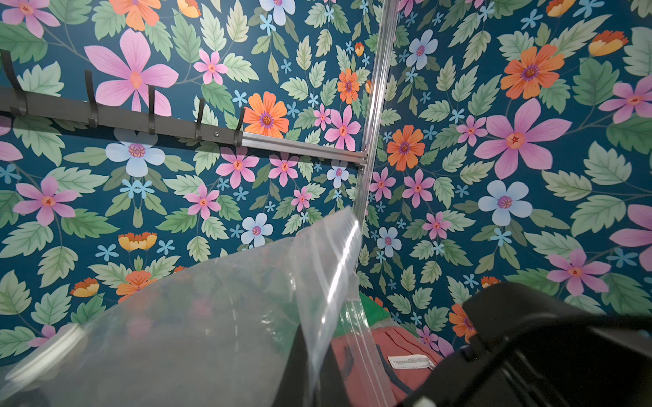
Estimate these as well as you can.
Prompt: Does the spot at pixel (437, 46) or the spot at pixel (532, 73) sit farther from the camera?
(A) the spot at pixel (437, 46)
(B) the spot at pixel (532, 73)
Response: A

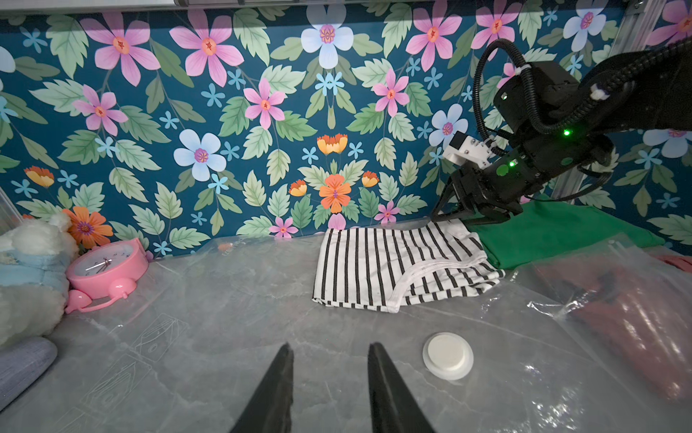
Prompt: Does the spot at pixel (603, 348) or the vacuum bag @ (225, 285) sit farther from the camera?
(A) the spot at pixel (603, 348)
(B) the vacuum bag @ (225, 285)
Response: B

